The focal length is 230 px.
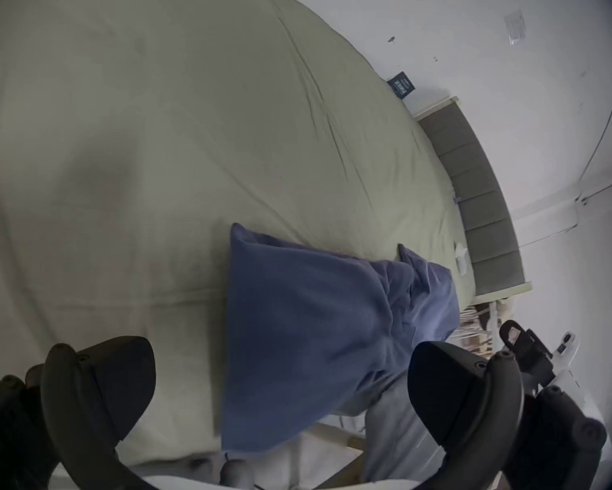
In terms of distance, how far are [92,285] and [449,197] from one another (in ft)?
4.04

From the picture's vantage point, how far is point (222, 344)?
0.12m

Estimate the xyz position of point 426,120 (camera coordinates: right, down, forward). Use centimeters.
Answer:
(79.2, -77.9, 122.0)

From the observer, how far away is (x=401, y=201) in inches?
16.60

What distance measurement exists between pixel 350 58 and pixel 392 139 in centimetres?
33.5

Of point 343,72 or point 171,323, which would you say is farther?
point 343,72

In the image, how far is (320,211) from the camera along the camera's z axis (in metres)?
0.22

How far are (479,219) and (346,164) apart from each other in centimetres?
108.5

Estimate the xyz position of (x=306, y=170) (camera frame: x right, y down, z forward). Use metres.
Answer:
(0.001, -0.073, 0.219)

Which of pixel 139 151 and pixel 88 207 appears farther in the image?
pixel 139 151

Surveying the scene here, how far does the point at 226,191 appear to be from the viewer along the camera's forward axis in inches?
5.84

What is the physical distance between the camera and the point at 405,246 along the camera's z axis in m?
0.37

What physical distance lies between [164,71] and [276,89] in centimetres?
13.3

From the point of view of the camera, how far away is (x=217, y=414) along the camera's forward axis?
0.11 meters

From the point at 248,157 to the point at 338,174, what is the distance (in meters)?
0.13

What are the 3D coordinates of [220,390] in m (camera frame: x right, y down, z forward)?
(-0.048, 0.086, 0.112)

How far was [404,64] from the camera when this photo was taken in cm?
93.8

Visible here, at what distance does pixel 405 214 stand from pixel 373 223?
0.16m

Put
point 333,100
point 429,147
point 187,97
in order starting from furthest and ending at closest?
point 429,147 → point 333,100 → point 187,97

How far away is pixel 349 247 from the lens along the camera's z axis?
0.24 metres

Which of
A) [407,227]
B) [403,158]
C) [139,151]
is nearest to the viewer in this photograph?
[139,151]

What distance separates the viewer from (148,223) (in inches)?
4.18

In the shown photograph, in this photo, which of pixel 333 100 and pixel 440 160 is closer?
pixel 333 100
